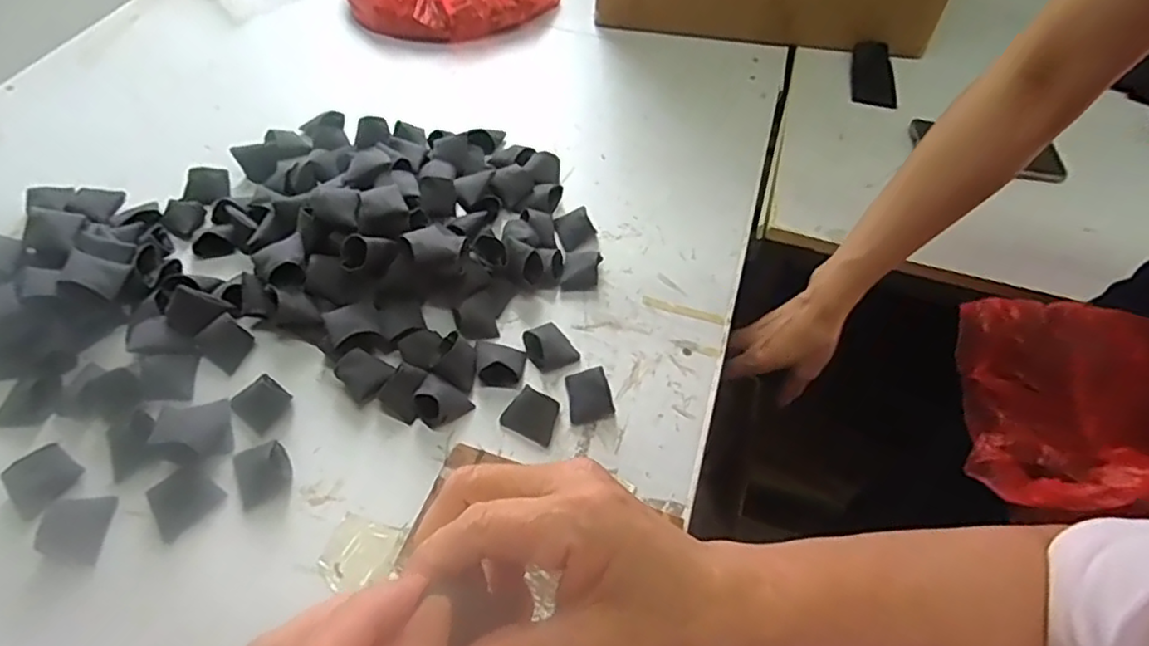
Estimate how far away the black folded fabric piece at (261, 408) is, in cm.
51.0
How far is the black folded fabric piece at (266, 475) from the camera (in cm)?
47.2
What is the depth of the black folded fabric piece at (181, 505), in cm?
46.3
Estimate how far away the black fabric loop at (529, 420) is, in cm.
51.7
